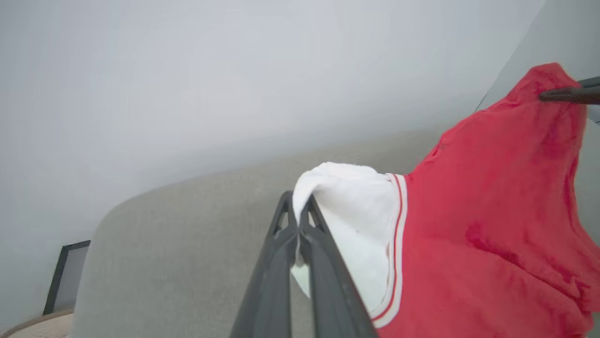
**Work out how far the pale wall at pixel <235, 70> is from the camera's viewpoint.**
approx. 0.419 m

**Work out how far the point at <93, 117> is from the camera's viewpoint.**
approx. 0.421 m

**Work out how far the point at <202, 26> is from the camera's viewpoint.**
approx. 0.352 m

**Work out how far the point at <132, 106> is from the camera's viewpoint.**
approx. 0.424 m

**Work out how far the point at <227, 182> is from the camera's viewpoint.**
approx. 0.411 m

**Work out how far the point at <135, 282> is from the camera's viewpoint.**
approx. 0.310 m

